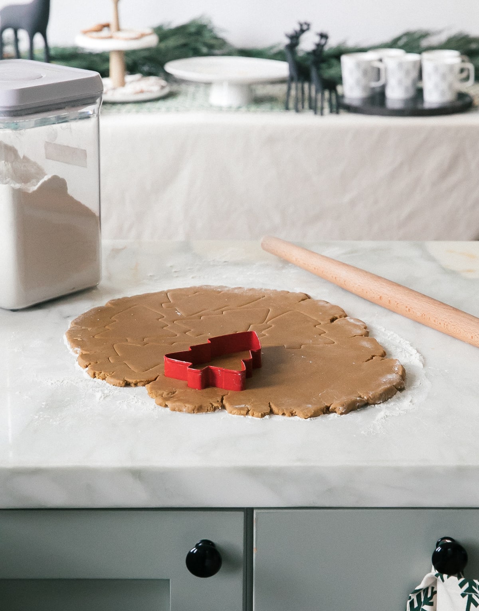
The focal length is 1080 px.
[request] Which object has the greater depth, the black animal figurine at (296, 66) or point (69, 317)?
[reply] black animal figurine at (296, 66)
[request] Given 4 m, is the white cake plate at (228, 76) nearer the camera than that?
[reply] Yes
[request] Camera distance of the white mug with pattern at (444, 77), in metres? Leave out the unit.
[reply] 2.35
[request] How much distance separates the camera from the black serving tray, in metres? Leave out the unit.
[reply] 2.34
